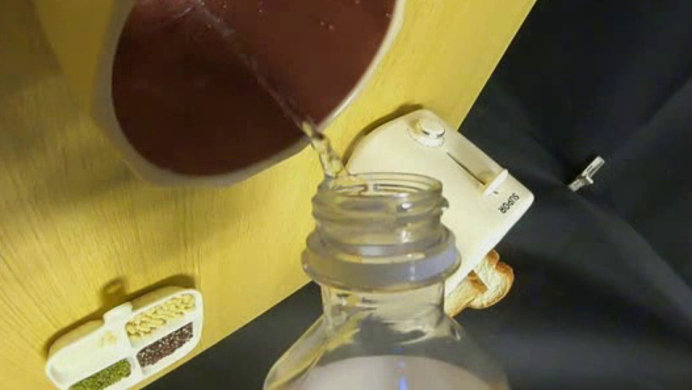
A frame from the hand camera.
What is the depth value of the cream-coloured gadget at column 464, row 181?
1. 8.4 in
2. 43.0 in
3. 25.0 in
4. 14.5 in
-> 4.
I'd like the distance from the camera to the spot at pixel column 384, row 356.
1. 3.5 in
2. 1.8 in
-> 1.
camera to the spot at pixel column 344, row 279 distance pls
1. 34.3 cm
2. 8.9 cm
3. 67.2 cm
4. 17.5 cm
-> 2.
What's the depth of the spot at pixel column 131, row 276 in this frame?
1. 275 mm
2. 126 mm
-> 1.
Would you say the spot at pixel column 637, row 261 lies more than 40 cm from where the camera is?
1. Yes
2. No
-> 1.
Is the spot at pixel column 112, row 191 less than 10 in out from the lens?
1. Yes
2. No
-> 1.
